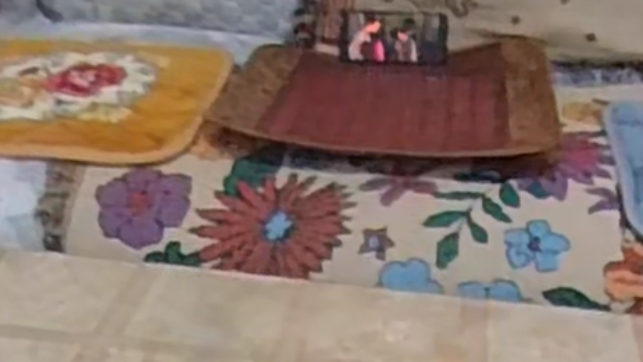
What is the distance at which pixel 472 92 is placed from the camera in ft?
4.20

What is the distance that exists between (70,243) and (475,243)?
0.43 metres

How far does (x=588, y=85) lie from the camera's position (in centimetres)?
134.0

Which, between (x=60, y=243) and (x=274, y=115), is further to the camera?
(x=274, y=115)

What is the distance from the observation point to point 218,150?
1.14 m

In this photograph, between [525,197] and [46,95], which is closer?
[525,197]

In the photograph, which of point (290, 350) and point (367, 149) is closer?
point (290, 350)

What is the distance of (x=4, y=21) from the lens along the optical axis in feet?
4.88

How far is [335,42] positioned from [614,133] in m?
0.45

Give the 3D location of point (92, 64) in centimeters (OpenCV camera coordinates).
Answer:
(-30.9, -15.8, 133.5)

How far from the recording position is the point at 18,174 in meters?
1.10

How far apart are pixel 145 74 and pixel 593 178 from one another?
0.60 meters

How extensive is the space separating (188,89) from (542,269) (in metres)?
0.53

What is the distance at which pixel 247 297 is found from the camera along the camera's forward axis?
2.216 ft

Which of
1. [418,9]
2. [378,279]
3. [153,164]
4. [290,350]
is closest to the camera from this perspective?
[290,350]

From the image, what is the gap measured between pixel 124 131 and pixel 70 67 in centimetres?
21.6

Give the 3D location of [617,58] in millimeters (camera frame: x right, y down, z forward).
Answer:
(419, -174, 1343)

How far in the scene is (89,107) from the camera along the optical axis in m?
1.20

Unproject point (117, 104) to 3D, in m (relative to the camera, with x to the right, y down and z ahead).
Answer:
(-0.249, -0.093, 1.204)

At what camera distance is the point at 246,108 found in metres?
1.23

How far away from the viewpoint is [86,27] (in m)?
1.50

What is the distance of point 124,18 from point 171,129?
1.277ft

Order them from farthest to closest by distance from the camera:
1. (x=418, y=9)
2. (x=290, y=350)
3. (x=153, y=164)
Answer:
(x=418, y=9) > (x=153, y=164) > (x=290, y=350)
